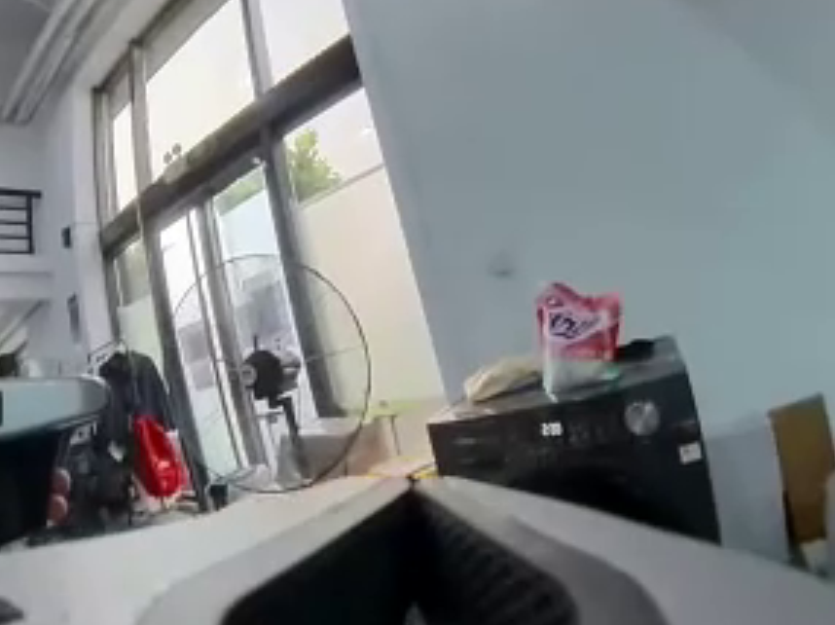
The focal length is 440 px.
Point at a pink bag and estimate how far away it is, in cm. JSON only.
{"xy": [576, 319], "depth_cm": 100.3}
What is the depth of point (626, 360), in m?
1.03
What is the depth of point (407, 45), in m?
1.90
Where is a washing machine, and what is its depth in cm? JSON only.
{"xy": [576, 430], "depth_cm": 84.4}
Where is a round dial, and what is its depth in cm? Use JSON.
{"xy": [643, 419], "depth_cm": 77.2}
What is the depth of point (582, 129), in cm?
155.8
